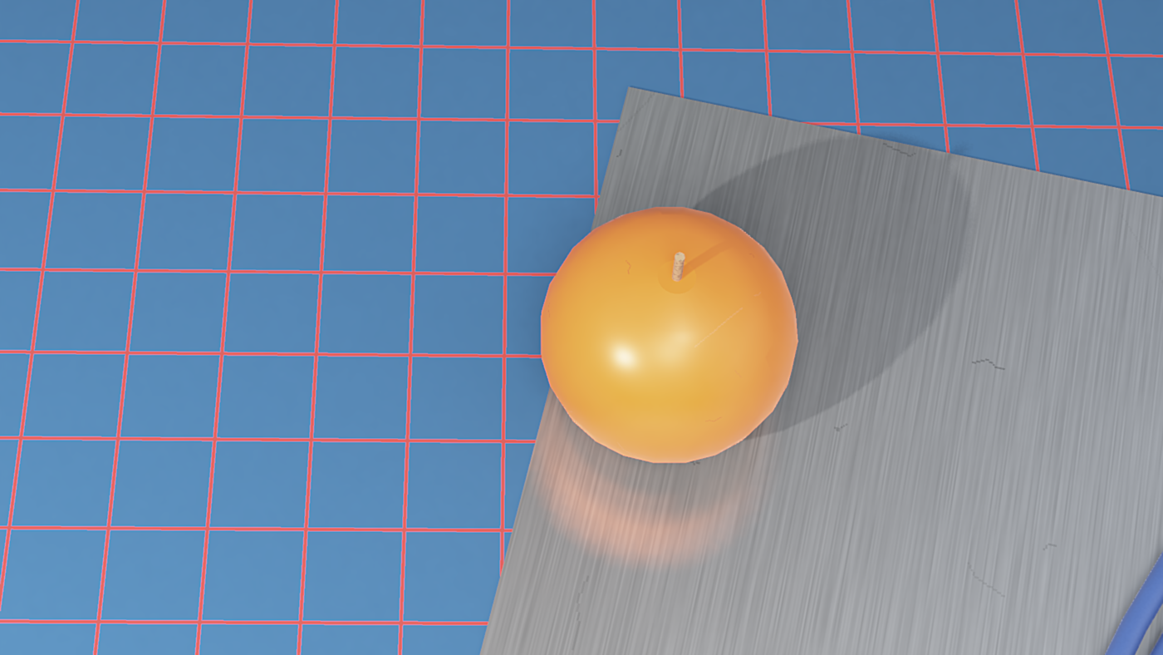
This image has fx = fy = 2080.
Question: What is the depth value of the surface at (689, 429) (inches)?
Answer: 20.6

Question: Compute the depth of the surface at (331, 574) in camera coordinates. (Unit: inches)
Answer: 21.5

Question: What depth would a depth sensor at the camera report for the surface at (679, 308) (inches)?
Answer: 20.3

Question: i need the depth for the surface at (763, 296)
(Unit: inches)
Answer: 20.7

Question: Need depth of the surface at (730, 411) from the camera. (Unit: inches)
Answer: 20.6

